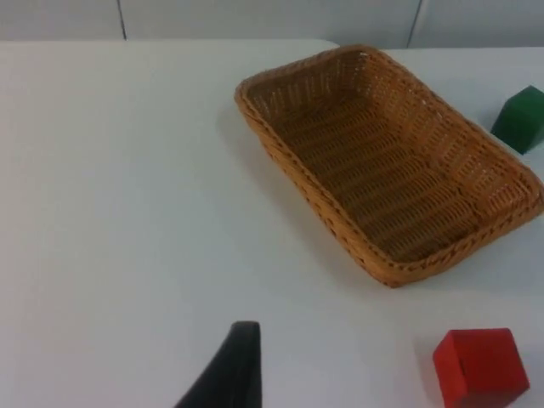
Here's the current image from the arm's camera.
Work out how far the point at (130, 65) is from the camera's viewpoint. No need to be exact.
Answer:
Somewhere near 66 cm.
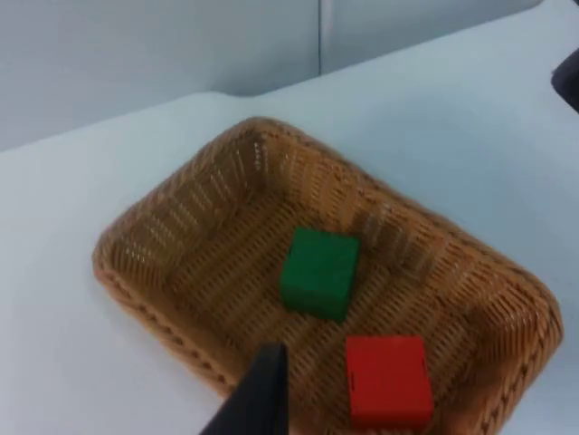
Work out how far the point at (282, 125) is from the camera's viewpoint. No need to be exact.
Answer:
Somewhere near 46 cm.
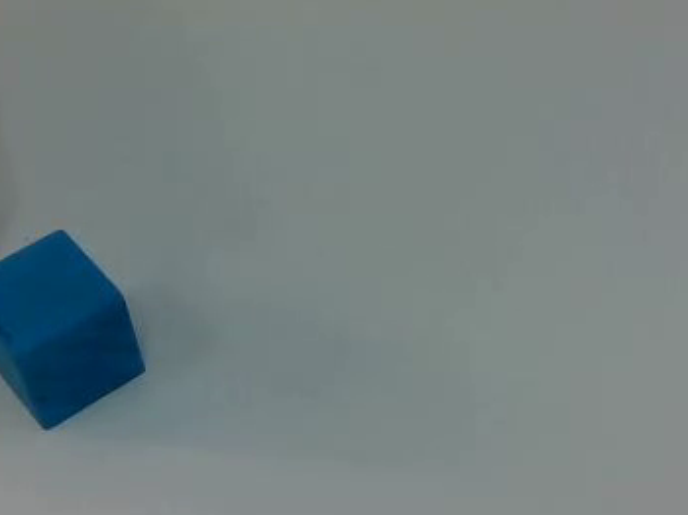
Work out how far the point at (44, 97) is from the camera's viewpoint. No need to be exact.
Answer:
Somewhere near 63 cm.
